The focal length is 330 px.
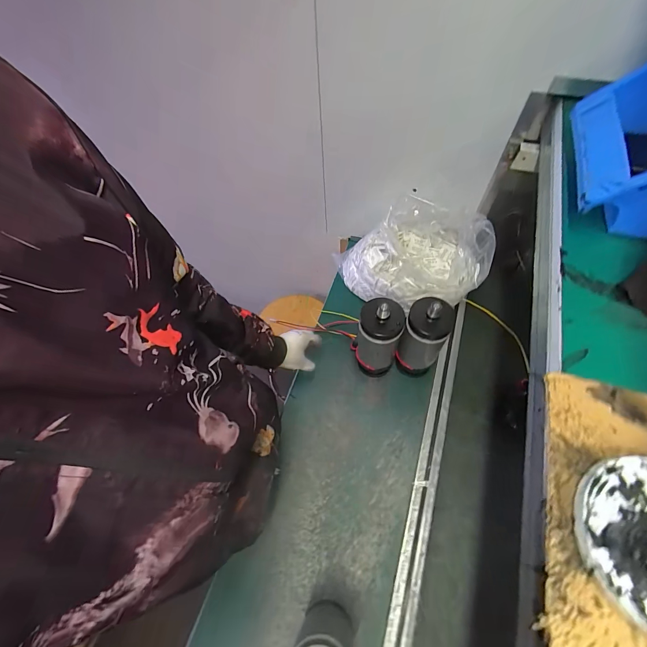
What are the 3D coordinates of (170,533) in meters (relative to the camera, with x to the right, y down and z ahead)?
(-0.127, 0.175, 0.271)

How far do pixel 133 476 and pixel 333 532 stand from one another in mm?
480

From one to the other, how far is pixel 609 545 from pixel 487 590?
16.05 inches

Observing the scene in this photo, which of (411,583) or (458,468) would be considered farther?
(458,468)

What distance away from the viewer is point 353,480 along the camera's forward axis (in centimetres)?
64.3

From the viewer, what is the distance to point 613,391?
298 mm

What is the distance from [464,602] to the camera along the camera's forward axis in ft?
1.757

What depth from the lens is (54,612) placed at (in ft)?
0.711

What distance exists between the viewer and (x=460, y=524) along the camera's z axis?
592mm

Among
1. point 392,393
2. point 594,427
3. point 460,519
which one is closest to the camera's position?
point 594,427

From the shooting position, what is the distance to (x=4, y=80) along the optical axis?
18.1cm

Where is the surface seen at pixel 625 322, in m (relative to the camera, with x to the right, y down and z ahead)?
(0.315, -0.001, 0.340)

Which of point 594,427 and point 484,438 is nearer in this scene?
point 594,427

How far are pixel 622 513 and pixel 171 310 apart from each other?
38.6 cm

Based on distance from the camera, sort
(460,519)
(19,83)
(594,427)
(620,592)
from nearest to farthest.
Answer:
(19,83) → (620,592) → (594,427) → (460,519)

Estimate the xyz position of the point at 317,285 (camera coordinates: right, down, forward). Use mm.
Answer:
(-21, -128, 1105)

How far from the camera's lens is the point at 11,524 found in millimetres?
179

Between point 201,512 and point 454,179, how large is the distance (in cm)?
71.4

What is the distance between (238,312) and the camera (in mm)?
553

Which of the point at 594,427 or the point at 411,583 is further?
the point at 411,583

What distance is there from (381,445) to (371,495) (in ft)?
0.313

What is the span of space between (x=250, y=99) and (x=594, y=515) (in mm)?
678

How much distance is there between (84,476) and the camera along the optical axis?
208 millimetres
